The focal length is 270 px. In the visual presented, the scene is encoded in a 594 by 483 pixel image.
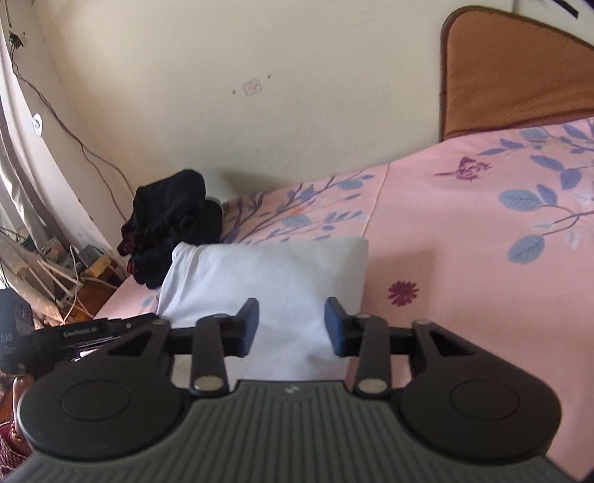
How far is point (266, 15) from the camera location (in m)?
0.33

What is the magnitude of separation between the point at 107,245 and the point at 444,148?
0.86 meters

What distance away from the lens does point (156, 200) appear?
487 millimetres

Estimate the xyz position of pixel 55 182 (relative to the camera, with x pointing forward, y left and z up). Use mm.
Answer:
(633, 734, 180)

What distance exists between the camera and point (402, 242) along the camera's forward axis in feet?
0.80

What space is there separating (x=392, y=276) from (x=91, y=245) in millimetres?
860

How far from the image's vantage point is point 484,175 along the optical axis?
9.59 inches

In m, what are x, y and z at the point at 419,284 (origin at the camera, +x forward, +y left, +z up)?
(0.196, -0.101, -0.035)

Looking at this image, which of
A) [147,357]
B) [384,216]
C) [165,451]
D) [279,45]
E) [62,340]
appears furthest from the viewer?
[279,45]

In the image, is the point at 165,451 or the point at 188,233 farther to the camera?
the point at 188,233

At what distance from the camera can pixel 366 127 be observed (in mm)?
401

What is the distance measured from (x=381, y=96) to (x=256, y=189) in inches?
12.16

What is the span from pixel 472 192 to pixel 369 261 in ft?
0.44

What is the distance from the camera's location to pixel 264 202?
52.5cm

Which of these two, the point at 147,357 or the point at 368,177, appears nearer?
the point at 147,357

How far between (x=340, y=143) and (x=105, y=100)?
610 millimetres

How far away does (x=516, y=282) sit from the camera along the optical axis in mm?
143

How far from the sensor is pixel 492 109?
0.924ft

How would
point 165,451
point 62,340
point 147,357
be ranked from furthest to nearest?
point 62,340 → point 147,357 → point 165,451

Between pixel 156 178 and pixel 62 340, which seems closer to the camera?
pixel 62 340

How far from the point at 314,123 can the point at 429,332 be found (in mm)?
414

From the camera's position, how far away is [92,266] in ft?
2.21

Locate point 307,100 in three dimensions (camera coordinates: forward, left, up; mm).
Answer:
(407, -31, 222)
